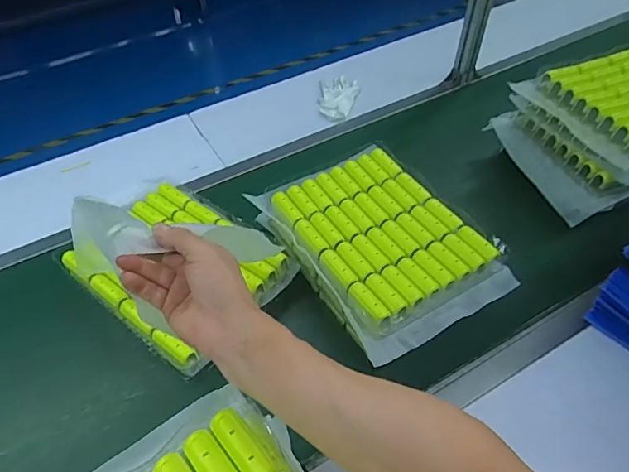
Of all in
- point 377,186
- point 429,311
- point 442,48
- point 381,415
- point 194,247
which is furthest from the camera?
point 442,48

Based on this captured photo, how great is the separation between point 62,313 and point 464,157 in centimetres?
103.8

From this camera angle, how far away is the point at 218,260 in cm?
40.4

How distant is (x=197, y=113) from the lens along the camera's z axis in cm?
128.1

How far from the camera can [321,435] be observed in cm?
37.9

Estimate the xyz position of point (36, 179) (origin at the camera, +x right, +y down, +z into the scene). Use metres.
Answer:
(-0.641, -0.131, 1.081)

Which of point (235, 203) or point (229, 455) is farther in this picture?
point (235, 203)

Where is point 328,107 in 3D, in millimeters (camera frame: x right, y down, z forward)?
(36, -335, 1266)

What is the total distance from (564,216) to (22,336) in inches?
44.31

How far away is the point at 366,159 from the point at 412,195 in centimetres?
12.5

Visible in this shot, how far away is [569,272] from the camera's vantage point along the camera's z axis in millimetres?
1131

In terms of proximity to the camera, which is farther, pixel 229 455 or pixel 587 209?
pixel 587 209

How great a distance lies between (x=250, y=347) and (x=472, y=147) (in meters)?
1.02

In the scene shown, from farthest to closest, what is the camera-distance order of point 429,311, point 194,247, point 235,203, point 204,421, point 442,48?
1. point 442,48
2. point 235,203
3. point 429,311
4. point 204,421
5. point 194,247

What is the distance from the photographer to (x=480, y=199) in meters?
1.26

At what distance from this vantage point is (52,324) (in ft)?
3.27

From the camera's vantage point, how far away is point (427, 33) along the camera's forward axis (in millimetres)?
1341

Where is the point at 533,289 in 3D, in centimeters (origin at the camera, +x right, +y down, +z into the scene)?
(55.2, 13.5, 126.0)

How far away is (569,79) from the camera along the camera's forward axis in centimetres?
101.8

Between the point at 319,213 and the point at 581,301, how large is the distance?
46.5 cm

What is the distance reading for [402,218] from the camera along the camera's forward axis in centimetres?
86.2

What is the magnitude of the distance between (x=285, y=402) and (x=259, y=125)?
956 millimetres
